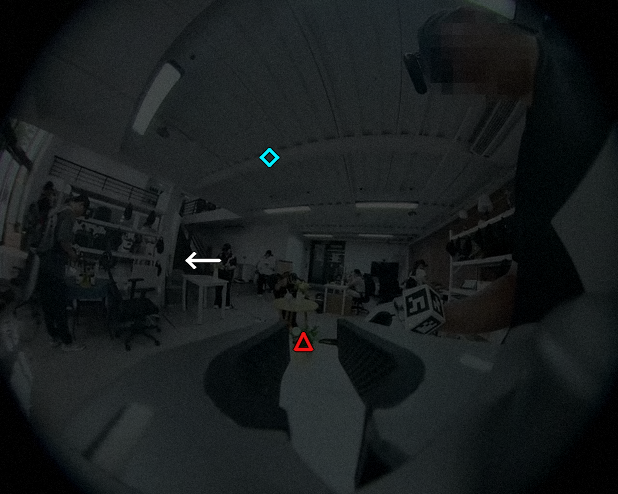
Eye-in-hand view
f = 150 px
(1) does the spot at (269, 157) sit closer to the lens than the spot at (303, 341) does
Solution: nope
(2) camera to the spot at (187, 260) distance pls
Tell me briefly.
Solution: Close to 472 centimeters.
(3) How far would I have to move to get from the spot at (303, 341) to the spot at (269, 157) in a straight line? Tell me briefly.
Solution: Best guess: 234 centimeters.
